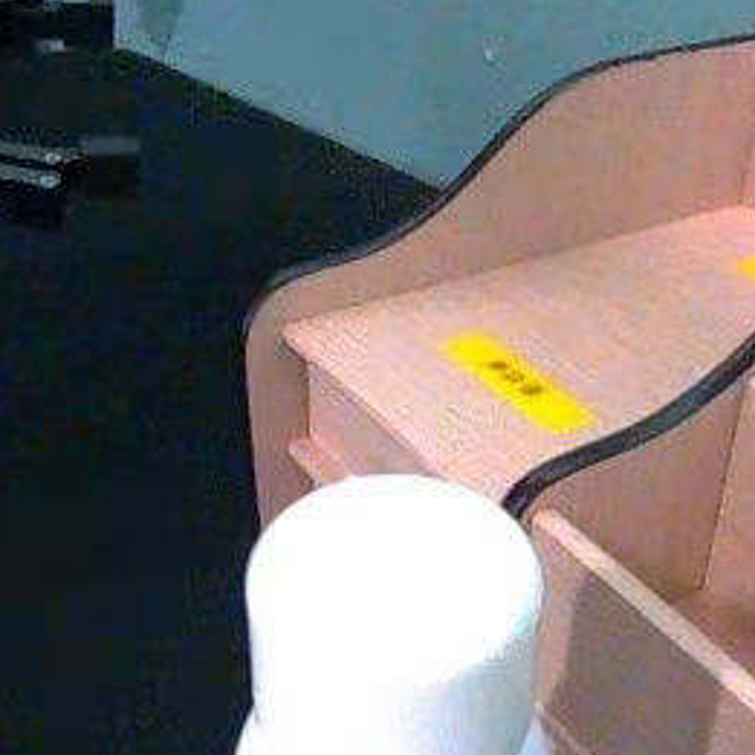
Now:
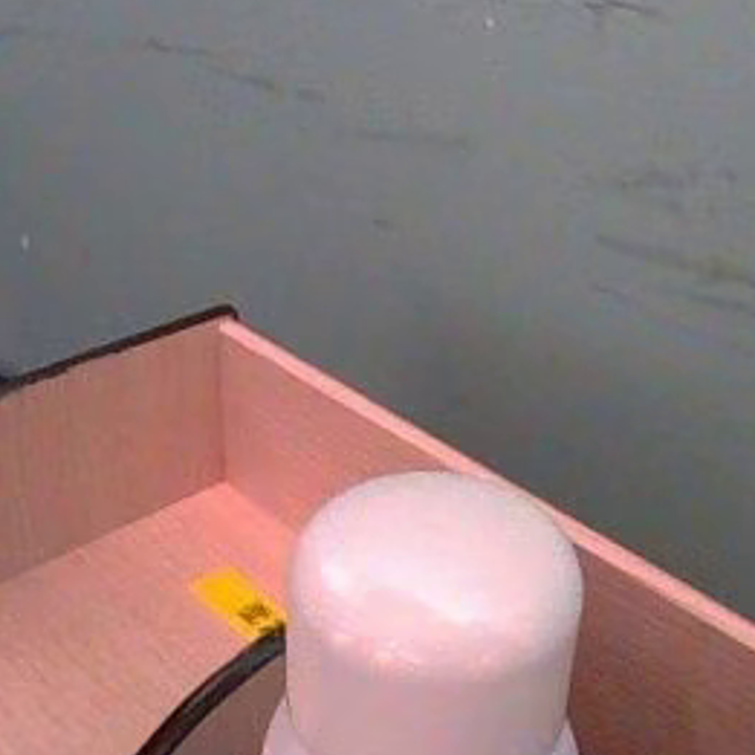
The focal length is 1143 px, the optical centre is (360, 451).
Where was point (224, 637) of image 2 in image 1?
out of view
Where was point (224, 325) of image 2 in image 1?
out of view
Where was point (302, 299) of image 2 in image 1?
out of view
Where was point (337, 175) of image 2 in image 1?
out of view
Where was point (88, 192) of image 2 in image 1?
out of view
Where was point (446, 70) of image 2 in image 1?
out of view
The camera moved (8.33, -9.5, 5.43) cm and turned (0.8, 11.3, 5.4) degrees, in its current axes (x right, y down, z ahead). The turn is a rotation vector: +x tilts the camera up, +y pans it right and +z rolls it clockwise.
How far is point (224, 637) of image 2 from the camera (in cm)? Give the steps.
Same point in image 1: out of view, so can't triangulate
Estimated depth ≈ 28.9 cm
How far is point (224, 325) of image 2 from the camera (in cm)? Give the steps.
Same point in image 1: out of view, so can't triangulate
Estimated depth ≈ 31.7 cm
